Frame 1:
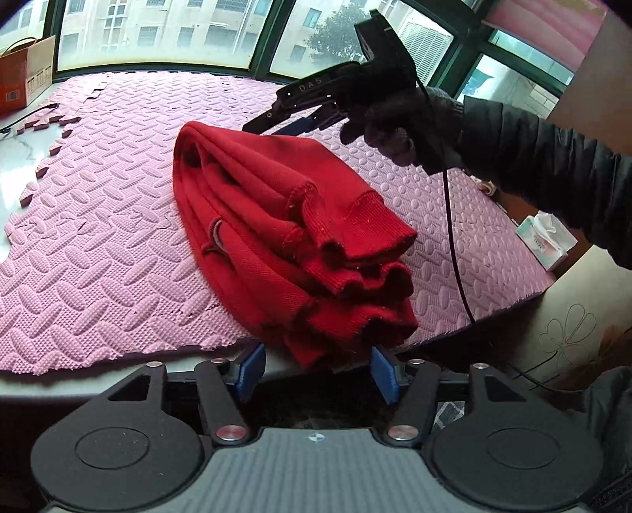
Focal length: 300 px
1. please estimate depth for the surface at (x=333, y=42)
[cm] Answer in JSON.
{"answer_cm": 64.4}
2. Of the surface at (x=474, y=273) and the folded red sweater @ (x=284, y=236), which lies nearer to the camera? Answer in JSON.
{"answer": "folded red sweater @ (x=284, y=236)"}
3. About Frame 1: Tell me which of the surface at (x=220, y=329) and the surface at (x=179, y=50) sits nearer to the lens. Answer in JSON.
{"answer": "surface at (x=220, y=329)"}
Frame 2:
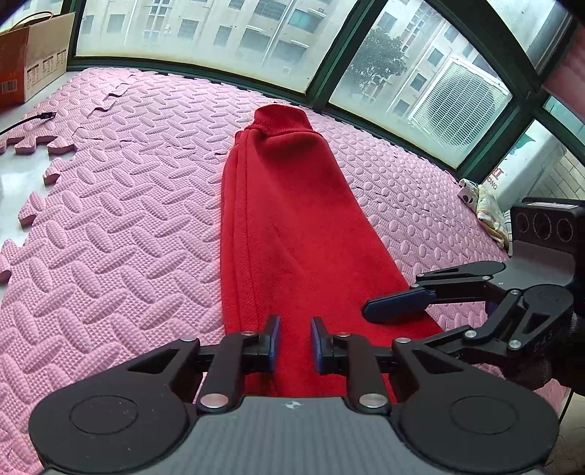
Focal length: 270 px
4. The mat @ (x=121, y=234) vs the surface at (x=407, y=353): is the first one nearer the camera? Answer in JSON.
{"answer": false}
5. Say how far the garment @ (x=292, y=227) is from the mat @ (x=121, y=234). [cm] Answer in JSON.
{"answer_cm": 13.5}
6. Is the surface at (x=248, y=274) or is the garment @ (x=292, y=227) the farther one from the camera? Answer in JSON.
{"answer": "garment @ (x=292, y=227)"}
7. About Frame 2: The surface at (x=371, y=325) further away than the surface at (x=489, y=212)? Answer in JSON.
{"answer": false}
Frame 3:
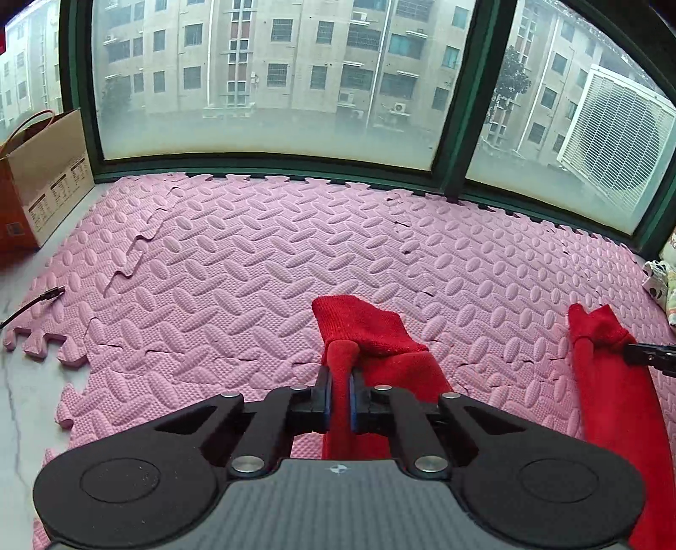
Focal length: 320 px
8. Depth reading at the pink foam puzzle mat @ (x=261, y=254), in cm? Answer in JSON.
{"answer_cm": 28.6}
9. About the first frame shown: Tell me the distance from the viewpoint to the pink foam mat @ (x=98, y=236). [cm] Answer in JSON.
{"answer_cm": 19.0}
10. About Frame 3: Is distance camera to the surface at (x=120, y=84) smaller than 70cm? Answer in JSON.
{"answer": true}
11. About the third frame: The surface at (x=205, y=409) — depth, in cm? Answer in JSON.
{"answer_cm": 8.3}
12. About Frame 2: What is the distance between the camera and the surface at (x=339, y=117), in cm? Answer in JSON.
{"answer_cm": 58.2}
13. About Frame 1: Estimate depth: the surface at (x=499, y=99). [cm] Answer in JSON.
{"answer_cm": 89.3}
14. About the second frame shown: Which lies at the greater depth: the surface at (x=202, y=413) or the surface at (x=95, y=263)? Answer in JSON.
{"answer": "surface at (x=95, y=263)"}
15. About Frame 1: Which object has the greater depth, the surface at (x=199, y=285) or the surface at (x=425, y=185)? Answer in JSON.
{"answer": "surface at (x=425, y=185)"}
